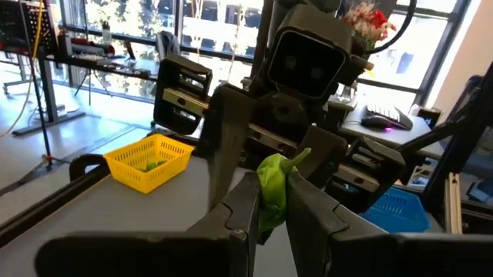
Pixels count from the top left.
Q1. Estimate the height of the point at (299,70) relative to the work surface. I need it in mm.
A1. 303 millimeters

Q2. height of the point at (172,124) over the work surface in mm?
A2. 244 millimeters

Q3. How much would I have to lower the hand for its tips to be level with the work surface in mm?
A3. 265 millimeters

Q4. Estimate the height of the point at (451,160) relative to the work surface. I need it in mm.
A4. 132 millimeters

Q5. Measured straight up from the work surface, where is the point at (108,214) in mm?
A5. 0 millimeters

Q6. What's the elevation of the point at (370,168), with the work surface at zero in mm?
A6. 249 millimeters

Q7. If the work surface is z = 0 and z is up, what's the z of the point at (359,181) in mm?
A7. 238 millimeters

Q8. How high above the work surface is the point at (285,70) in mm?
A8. 301 millimeters

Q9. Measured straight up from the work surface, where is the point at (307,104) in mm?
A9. 279 millimeters

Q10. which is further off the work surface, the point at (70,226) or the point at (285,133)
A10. the point at (285,133)

